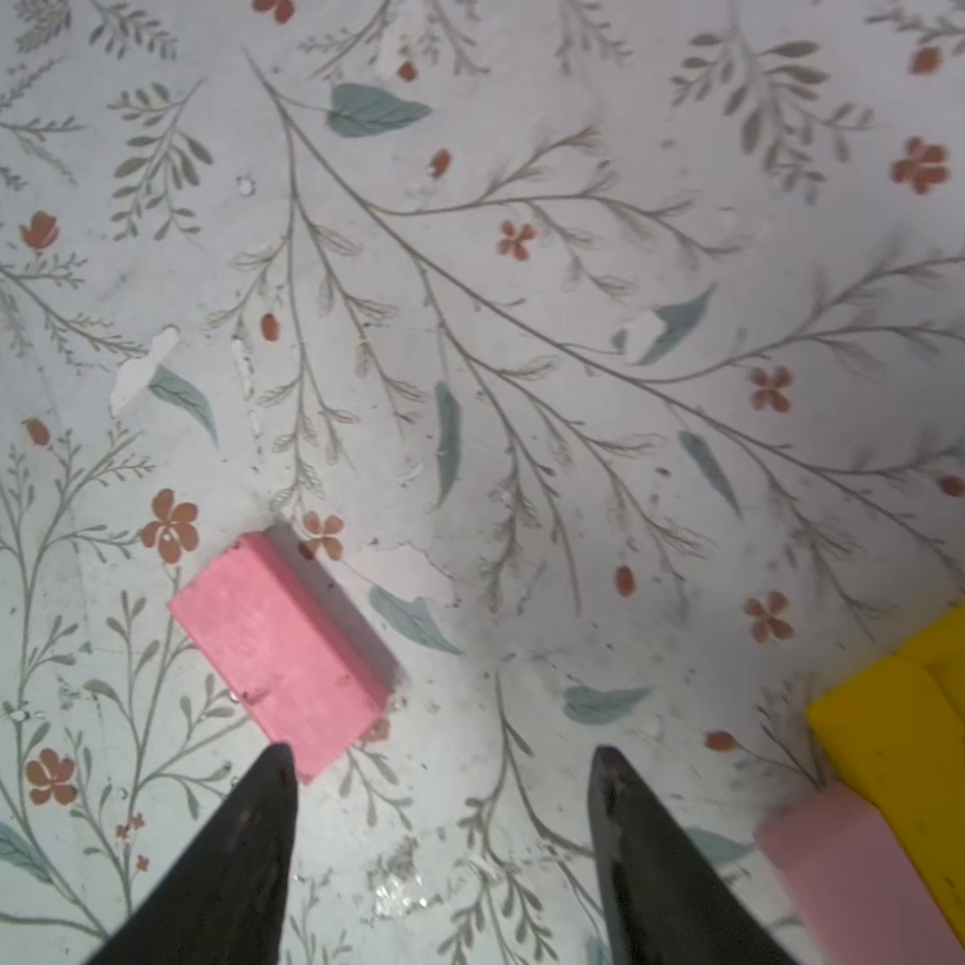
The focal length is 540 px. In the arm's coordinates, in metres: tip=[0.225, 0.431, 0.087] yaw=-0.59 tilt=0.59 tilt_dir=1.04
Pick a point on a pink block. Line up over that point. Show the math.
Pink block: pixel (274, 645)
Spot straight below the gripper: (453, 691)
Error right in the image ≈ -0.048 m
Error up in the image ≈ 0.014 m
Image right, in the arm's axes = (cos(yaw), sin(yaw)) = (cos(-0.59), sin(-0.59)) = (0.831, -0.556)
Image up, in the arm's axes = (-sin(yaw), cos(yaw)) = (0.556, 0.831)
Move = error right × image right + error up × image up = -0.048 × (0.831, -0.556) + 0.014 × (0.556, 0.831) = (-0.032, 0.038) m
Target = tip + move = (0.225, 0.431) + (-0.032, 0.038) = (0.193, 0.469) m
Length of the move = √((-0.032)² + 0.038²) = 0.050 m
Lined up before the move (within 0.02 m)? 0.050 ≥ 0.02, so no
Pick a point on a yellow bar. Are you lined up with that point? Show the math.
Yellow bar: pixel (891, 732)
Spot straight below the gripper: (453, 691)
Error right in the image ≈ 0.114 m
Error up in the image ≈ -0.005 m
Image right, in the arm's axes = (cos(yaw), sin(yaw)) = (cos(-0.59), sin(-0.59)) = (0.831, -0.556)
Image up, in the arm's axes = (-sin(yaw), cos(yaw)) = (0.556, 0.831)
Move = error right × image right + error up × image up = 0.114 × (0.831, -0.556) + (-0.005) × (0.556, 0.831) = (0.092, -0.068) m
Target = tip + move = (0.225, 0.431) + (0.092, -0.068) = (0.317, 0.363) m
Length of the move = √(0.092² + (-0.068)²) = 0.114 m
Lined up (within 0.02 m)? 0.114 ≥ 0.02, so no
